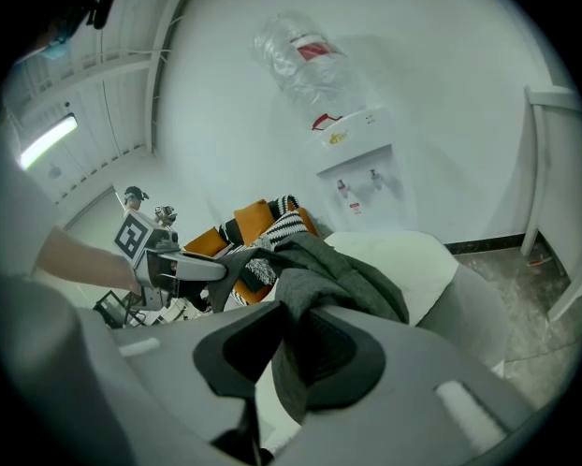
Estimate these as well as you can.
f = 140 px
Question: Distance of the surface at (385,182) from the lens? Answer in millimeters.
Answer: 356mm.

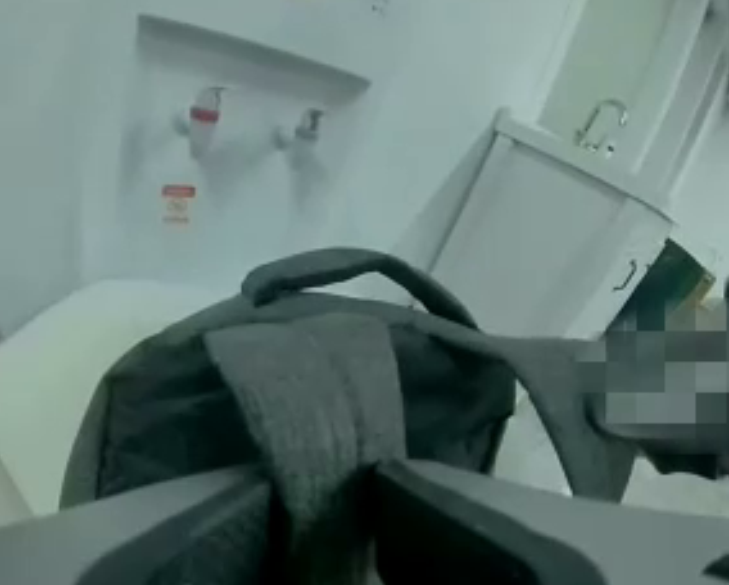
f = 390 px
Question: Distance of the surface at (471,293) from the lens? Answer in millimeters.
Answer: 1209mm.

